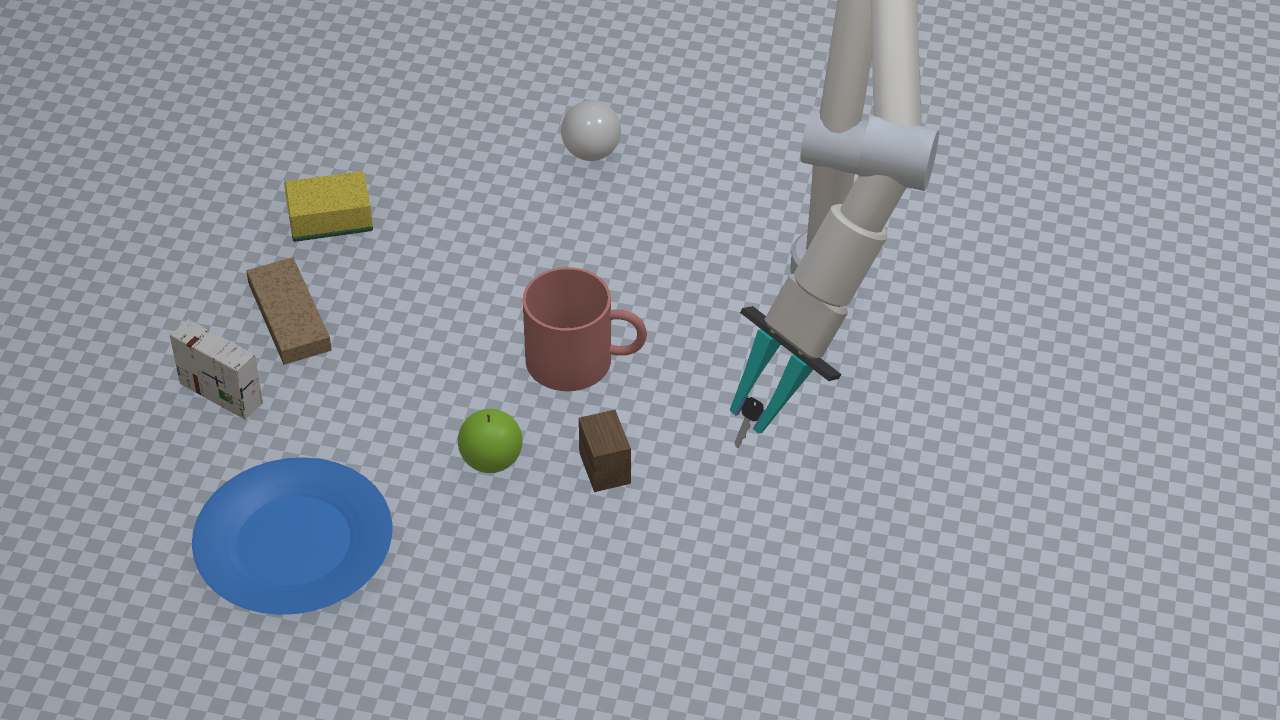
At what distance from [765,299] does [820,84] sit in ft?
1.158

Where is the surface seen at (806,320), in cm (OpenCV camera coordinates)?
(15.1, -3.6, 207.7)

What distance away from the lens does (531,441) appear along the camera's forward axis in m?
2.269

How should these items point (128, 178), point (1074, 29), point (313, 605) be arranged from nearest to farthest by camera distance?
point (313, 605) < point (128, 178) < point (1074, 29)

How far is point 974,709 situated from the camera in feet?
6.753

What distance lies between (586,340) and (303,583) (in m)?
0.368

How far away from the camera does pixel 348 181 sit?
2463 millimetres

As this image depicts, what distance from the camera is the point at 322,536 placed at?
2.182 m

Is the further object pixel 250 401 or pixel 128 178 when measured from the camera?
pixel 128 178

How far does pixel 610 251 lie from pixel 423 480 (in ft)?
1.198

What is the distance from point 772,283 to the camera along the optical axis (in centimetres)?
241.9

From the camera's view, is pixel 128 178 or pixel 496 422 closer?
pixel 496 422

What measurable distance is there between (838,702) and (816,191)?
0.547 meters

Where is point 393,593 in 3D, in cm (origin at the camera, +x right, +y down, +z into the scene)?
(-23.0, 21.8, 214.2)

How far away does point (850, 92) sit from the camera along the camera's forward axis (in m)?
2.247

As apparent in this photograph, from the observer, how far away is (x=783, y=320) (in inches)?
82.30

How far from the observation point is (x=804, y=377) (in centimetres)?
210.4
